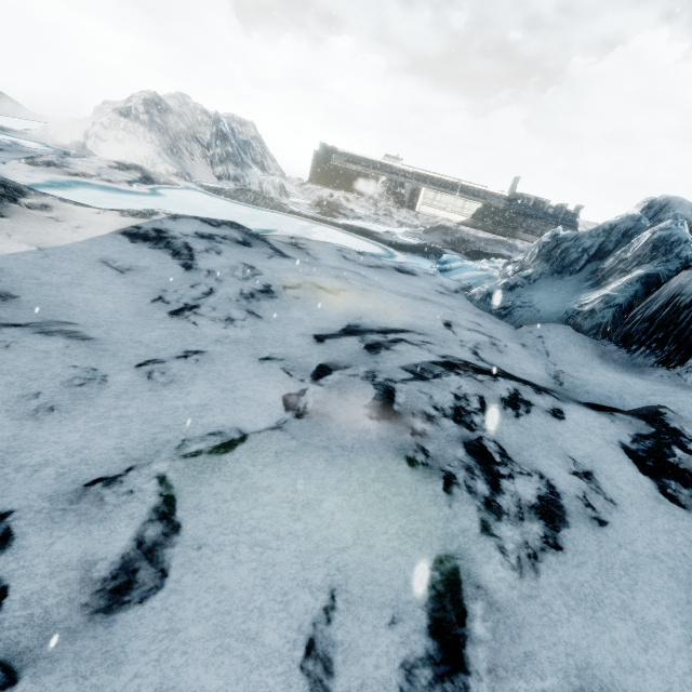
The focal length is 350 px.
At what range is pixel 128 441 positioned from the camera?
357 cm

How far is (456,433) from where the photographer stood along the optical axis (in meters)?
4.67

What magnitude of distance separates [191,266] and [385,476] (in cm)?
722

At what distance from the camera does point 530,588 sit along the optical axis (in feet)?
10.2

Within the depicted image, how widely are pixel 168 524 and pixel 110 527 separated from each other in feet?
1.35

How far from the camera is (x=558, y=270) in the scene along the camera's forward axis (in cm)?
1212

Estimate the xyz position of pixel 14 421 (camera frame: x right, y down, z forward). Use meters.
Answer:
(-3.27, 0.74, 3.41)

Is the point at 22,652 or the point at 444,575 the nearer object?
the point at 22,652

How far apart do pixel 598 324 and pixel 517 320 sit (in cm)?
226

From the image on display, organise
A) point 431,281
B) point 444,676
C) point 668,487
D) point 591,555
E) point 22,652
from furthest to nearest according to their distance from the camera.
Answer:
point 431,281, point 668,487, point 591,555, point 444,676, point 22,652

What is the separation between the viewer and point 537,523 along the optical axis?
3.72m

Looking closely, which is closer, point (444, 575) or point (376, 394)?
point (444, 575)

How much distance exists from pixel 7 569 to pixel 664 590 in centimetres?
571

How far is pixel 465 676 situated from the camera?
2.44 metres

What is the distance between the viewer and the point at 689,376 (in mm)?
7453

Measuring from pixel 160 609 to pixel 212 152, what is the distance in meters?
35.5

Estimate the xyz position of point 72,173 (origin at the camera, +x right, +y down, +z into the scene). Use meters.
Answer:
(-13.23, -8.36, 16.77)

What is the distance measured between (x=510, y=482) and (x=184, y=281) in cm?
744

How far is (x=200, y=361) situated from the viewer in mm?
5168

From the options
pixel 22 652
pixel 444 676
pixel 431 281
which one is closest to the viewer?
pixel 22 652

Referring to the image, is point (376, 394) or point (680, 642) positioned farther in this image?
point (376, 394)

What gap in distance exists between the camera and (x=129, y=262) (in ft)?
26.5

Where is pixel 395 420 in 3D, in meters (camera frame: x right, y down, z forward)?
(0.68, 1.02, 4.75)
